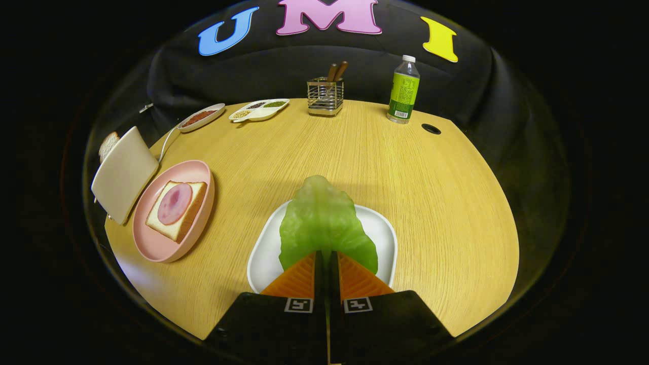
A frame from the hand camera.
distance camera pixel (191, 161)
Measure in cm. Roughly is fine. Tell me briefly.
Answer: The estimated depth of pixel (191, 161) from the camera is 21 cm.
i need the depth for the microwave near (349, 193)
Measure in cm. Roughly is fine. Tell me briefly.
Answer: I don't see a microwave.
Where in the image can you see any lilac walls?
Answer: No lilac walls in view, so I can't say.
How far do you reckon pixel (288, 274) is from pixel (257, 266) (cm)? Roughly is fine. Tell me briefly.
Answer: distance from pixel (288, 274) to pixel (257, 266) is roughly 6 cm
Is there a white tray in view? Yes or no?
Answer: Yes.
